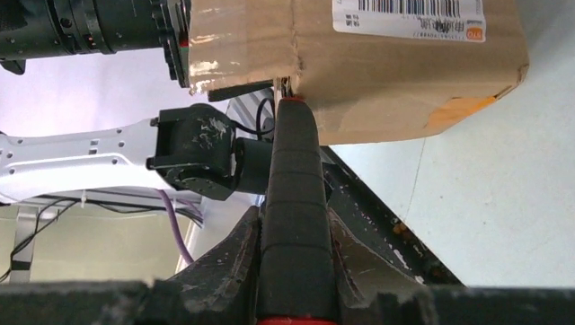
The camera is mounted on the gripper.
Along the depth axis, point [27, 38] lies beyond point [305, 4] by 4.3 centimetres.
Along the depth axis, point [45, 78] lies beyond point [359, 250] by 52.3 centimetres.
Along the depth axis, point [492, 57] lies beyond point [363, 250] by 8.3 centimetres.
The z-distance from the camera to the box at [375, 54] is 17.7 centimetres.
Point [355, 224] sits 33.6 centimetres from the camera.
The Euclidean distance from the box at [375, 54] to point [27, 38] measures 19.4 centimetres.
Going straight from point [363, 250] to point [492, 57] covers 13.6 centimetres.
A straight line from point [305, 4] to point [355, 224] would be 20.9 centimetres long.
